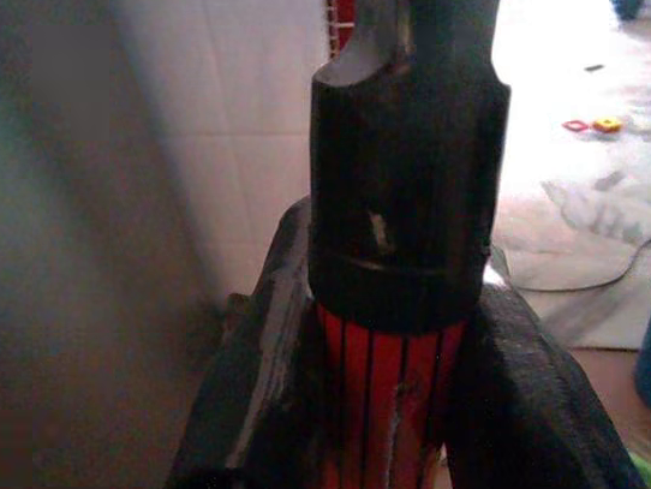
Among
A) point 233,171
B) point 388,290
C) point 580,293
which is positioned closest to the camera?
point 388,290

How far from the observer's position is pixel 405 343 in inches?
2.49

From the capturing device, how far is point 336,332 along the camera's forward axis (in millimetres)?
67

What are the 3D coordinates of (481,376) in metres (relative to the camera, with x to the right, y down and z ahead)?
(0.020, 0.017, 0.062)

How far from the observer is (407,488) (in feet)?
0.26

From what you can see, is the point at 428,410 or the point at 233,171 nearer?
the point at 428,410

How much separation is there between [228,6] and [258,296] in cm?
69.9

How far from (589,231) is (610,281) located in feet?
0.65

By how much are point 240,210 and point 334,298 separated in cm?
86.9

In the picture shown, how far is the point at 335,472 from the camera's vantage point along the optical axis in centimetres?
7.9

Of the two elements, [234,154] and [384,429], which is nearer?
[384,429]

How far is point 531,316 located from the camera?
0.07 m

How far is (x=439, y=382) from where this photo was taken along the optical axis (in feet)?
0.22

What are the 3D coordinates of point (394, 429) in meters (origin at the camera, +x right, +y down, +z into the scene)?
(0.010, 0.026, 0.070)

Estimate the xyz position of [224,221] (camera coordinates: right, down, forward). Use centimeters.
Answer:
(-19.1, -4.4, 94.0)

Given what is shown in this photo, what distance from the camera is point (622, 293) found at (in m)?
1.10

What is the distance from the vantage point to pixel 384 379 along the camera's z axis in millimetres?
66

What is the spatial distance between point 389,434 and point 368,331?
0.02 m

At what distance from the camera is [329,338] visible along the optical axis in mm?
68

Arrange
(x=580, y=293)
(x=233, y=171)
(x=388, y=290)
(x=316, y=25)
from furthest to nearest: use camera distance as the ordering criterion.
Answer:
1. (x=580, y=293)
2. (x=233, y=171)
3. (x=316, y=25)
4. (x=388, y=290)

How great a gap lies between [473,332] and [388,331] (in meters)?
0.01
